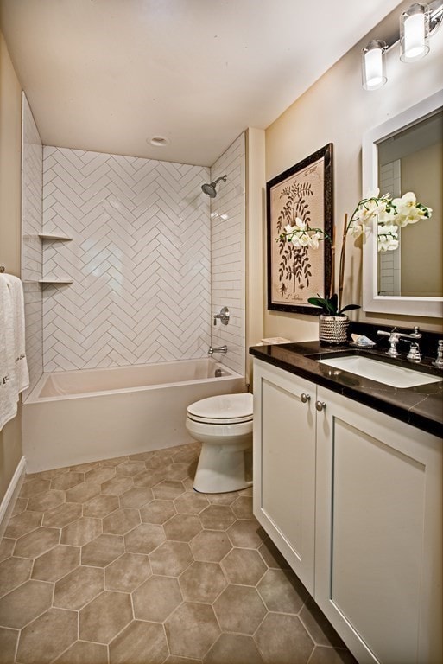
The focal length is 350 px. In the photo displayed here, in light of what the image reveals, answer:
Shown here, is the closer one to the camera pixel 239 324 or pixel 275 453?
pixel 275 453

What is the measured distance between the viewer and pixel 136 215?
128 inches

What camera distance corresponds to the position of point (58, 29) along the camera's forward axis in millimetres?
1656

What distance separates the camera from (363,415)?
963mm

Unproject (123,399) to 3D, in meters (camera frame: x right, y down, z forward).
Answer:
(-0.71, 0.49, 2.50)

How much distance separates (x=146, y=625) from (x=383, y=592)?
2.78ft

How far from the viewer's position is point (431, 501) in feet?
2.50

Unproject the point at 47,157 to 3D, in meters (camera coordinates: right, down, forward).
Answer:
(-1.48, -1.49, 2.97)

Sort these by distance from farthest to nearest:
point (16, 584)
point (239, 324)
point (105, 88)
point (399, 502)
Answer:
1. point (239, 324)
2. point (105, 88)
3. point (16, 584)
4. point (399, 502)

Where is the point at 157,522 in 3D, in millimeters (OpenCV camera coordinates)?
(-330, 983, 1795)

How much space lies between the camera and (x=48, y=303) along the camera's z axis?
3.04 meters

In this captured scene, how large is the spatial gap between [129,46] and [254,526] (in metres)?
2.50

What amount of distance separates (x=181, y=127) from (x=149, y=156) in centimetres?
69

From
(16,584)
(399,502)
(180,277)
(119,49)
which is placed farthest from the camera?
(180,277)

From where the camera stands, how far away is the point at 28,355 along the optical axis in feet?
7.98

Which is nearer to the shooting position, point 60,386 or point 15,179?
point 15,179

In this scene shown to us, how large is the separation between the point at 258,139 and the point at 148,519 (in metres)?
2.67

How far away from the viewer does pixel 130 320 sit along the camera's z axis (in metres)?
3.30

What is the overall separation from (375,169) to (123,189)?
2322 mm

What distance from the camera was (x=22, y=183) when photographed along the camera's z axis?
7.22 feet

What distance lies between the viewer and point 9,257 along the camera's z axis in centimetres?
196

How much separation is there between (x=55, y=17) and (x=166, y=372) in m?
2.57
